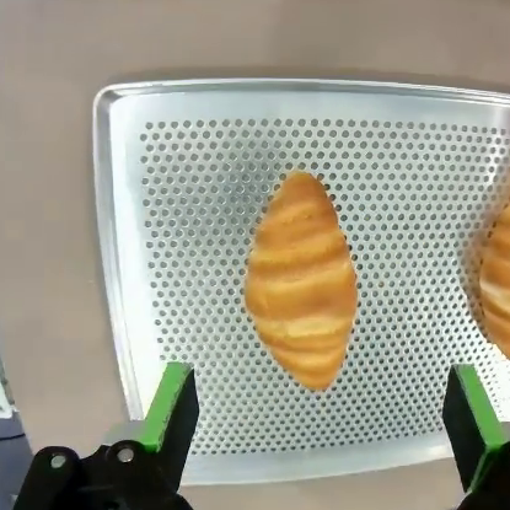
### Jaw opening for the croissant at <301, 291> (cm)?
~6.6 centimetres

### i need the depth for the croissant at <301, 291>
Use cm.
~25.4 centimetres

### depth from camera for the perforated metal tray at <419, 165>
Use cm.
~29.6 centimetres

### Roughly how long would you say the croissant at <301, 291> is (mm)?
~123 millimetres

